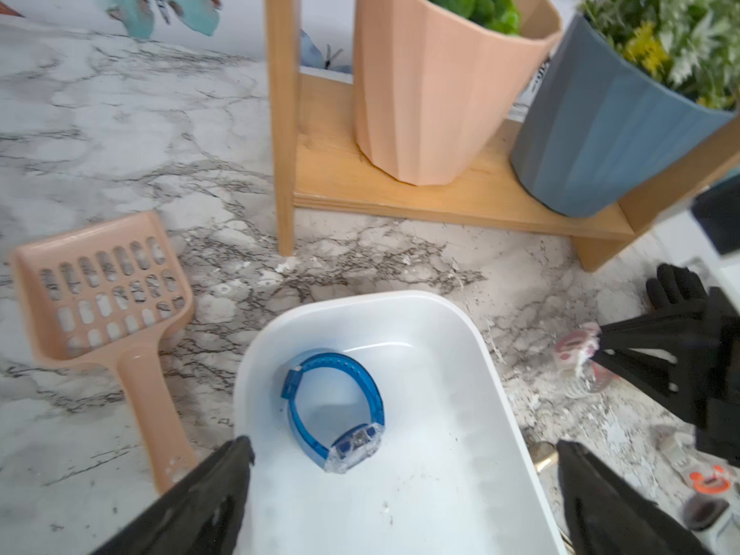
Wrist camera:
Is the peach scoop at pixel (102,300) left or right of the gripper, and by how much? (Unit: m) left 0.220
Are my finger tips less than 0.1 m off from the blue watch at pixel (334,413)? Return a boolean. False
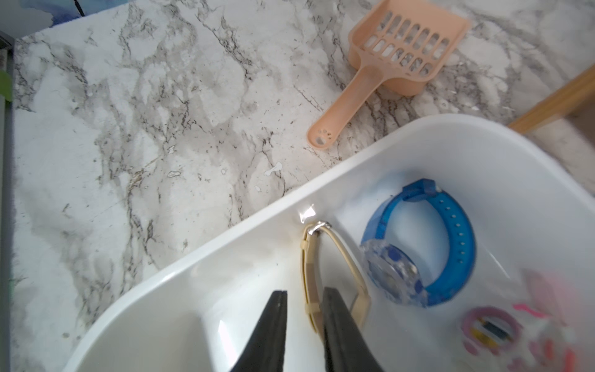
Is the beige strap at pixel (311,290) left or right of the gripper, and by how much? (Unit: m) right 0.008
